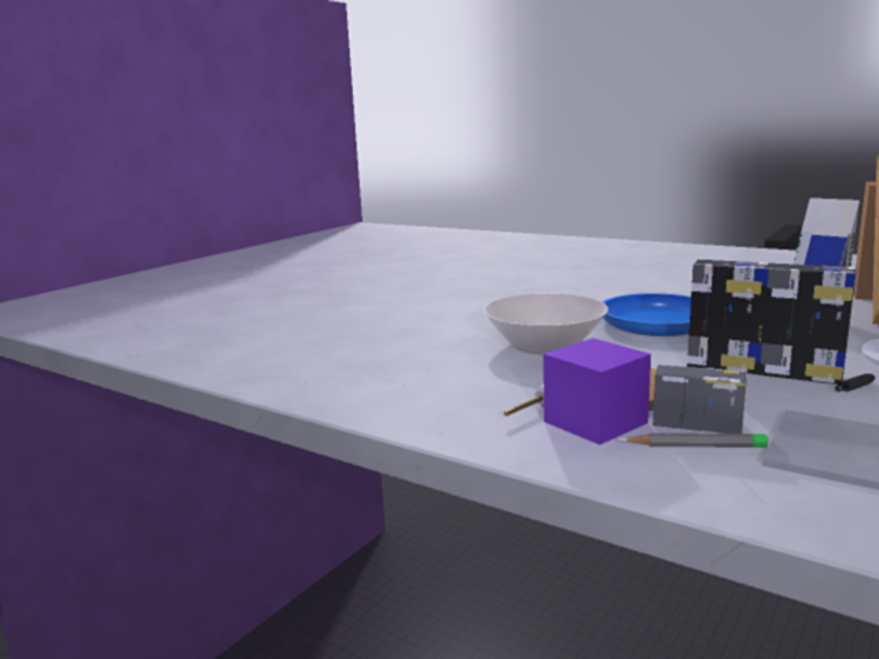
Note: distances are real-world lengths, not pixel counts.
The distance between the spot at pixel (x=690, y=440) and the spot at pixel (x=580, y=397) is 0.079m.
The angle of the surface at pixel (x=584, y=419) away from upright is 0°.
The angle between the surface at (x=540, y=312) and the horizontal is 51°.
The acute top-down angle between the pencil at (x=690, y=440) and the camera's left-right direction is 6°.
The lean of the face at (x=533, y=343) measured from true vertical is 40°.
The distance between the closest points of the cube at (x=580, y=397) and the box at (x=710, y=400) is 0.003m.
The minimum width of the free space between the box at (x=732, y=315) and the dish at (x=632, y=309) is 0.053m.
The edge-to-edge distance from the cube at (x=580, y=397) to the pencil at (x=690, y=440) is 0.009m.
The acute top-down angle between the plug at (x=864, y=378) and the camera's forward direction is 62°.
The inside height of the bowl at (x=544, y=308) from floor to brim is 0.036m.
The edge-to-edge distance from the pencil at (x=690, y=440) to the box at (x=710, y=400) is 0.013m.
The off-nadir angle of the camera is 73°.
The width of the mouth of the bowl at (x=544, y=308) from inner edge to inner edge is 0.119m.
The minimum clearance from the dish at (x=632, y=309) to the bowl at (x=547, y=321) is 0.024m.
